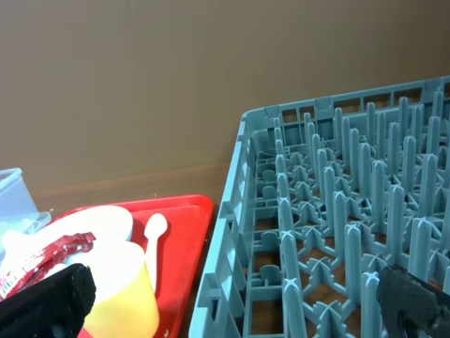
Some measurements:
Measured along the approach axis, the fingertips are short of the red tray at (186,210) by 34.3 cm.
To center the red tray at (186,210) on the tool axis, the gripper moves 7.9 cm left and 19.3 cm down.
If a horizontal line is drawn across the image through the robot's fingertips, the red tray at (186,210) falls above it.
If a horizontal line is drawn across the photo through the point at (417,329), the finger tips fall above it.
